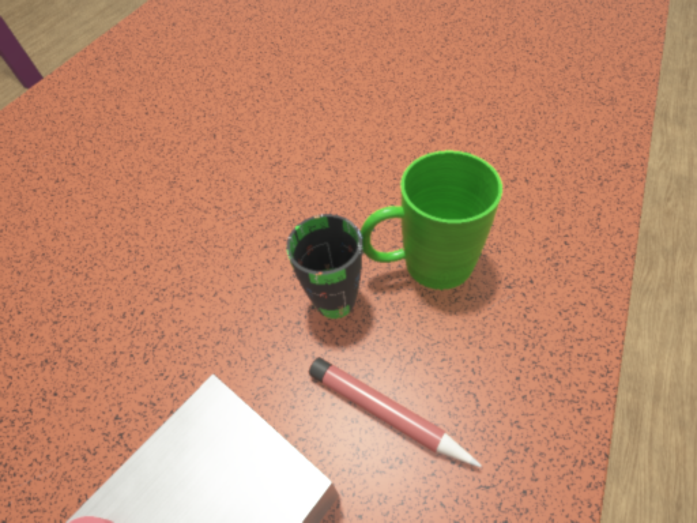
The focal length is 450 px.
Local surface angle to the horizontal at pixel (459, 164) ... 89 deg
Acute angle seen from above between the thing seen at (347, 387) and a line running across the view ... 33 deg
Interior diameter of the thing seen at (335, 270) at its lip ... 55 mm
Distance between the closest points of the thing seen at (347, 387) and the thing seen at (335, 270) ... 40 mm
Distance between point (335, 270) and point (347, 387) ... 97 mm
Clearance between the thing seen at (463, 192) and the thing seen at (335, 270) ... 7 mm
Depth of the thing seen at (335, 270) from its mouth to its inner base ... 84 mm
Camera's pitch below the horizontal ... 55 deg
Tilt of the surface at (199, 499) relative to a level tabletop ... 0 deg
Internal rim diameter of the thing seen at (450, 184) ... 74 mm
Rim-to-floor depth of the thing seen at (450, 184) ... 101 mm
